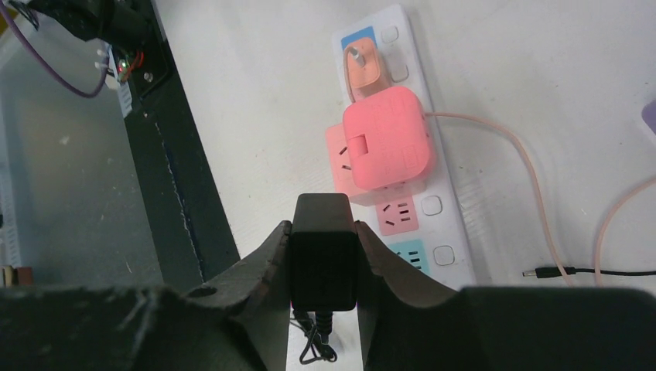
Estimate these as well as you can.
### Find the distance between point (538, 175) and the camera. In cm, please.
approximately 27.7cm

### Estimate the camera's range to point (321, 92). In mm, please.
approximately 375mm

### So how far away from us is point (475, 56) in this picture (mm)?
approximately 311mm

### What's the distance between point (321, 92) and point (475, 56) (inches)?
approximately 6.3in

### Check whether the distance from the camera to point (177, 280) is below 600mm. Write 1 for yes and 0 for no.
1

